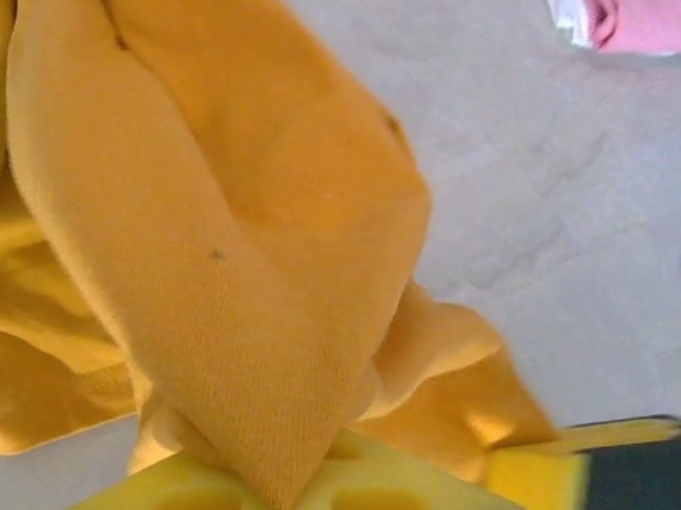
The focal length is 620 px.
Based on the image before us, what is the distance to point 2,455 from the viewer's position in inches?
9.04

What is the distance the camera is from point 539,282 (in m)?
0.392

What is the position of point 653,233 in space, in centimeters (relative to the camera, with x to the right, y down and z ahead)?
(21.9, -1.6, 45.8)

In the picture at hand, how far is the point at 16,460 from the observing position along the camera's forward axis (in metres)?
0.232

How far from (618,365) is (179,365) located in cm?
38.2

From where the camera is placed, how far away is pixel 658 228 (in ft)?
1.515

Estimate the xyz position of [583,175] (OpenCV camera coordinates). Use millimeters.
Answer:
(165, -55, 439)

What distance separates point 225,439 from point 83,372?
19.9 centimetres

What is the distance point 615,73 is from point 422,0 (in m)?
0.178

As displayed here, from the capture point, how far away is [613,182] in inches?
17.84

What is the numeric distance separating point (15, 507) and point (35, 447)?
0.073 ft

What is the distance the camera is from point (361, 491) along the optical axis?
0.072 m

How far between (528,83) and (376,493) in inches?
16.35

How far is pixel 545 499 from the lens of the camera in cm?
21.1

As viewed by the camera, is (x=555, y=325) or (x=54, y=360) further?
(x=555, y=325)

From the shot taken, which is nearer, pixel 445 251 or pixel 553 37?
pixel 445 251

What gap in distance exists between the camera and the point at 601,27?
45.4 cm

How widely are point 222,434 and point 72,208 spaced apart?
4.5cm

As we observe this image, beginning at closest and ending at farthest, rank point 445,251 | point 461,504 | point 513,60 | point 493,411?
point 461,504 → point 493,411 → point 445,251 → point 513,60

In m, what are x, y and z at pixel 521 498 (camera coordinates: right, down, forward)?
(0.060, 0.081, 0.219)

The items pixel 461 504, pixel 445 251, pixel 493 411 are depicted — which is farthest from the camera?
pixel 445 251

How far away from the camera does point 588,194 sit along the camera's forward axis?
437 mm

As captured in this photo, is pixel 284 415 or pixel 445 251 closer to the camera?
pixel 284 415
